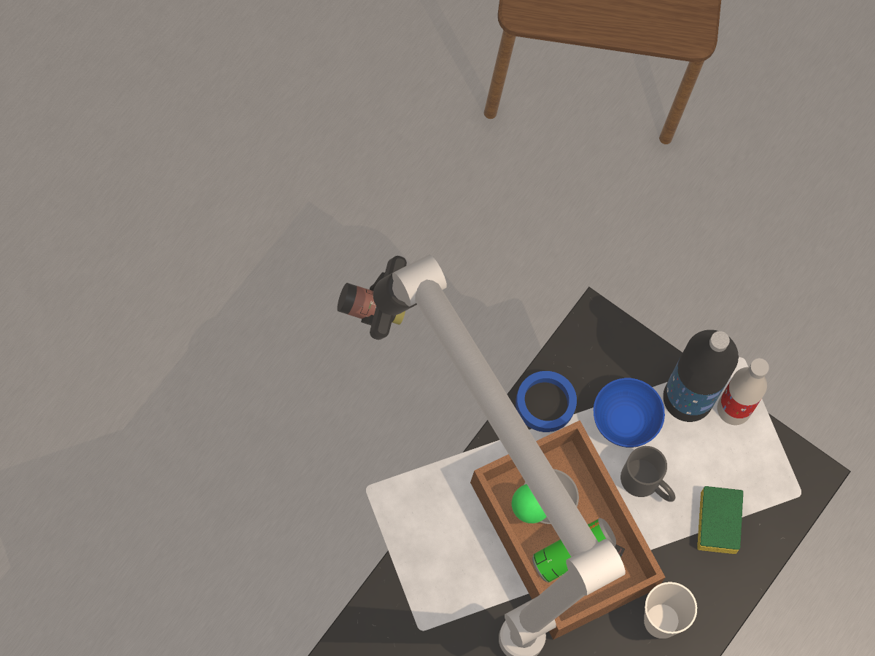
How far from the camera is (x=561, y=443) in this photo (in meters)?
4.62

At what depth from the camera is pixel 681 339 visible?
5.71 meters

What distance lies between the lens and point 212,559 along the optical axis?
17.992 feet

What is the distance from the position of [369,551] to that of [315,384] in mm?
369

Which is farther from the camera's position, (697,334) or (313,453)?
(313,453)

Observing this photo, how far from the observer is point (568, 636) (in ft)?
14.85

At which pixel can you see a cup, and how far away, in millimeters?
[669,610], 4549 millimeters

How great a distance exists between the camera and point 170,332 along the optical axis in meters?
5.63

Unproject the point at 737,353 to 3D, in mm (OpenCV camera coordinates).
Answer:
(489, 42, 4456)

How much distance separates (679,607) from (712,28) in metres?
1.41

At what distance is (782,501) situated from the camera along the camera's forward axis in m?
4.63

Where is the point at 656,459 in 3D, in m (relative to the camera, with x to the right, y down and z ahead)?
(0.368, 0.221, 4.594)

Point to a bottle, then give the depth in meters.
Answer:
[744,393], 4.523 meters

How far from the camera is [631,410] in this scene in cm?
465.6

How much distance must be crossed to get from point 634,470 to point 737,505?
0.18 metres

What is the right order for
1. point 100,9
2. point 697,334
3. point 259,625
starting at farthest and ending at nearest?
point 100,9 > point 259,625 > point 697,334

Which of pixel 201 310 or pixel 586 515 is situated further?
pixel 201 310

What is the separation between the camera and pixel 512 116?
584.5 centimetres

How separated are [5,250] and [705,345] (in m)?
1.83
